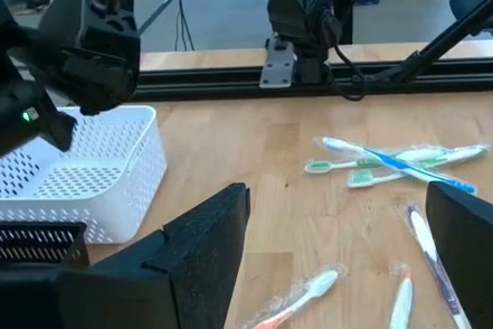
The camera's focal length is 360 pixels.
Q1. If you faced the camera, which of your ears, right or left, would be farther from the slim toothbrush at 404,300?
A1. Right.

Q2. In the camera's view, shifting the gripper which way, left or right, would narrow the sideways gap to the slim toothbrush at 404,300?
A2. Right.

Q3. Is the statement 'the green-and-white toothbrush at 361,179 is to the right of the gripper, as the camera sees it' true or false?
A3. True.

